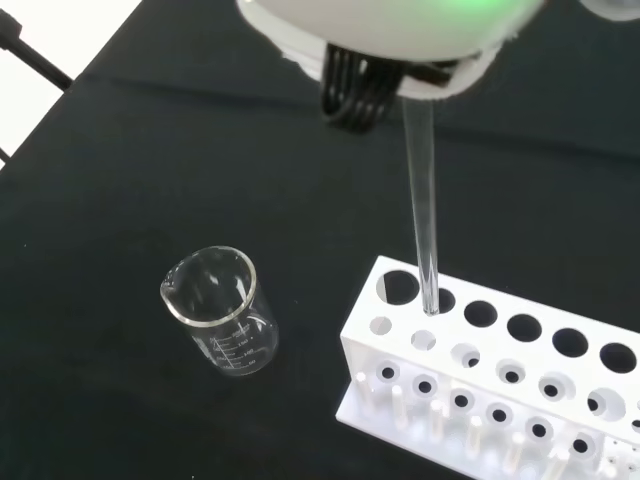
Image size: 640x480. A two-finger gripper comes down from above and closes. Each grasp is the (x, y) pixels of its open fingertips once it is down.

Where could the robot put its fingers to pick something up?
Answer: [[168, 333], [271, 275]]

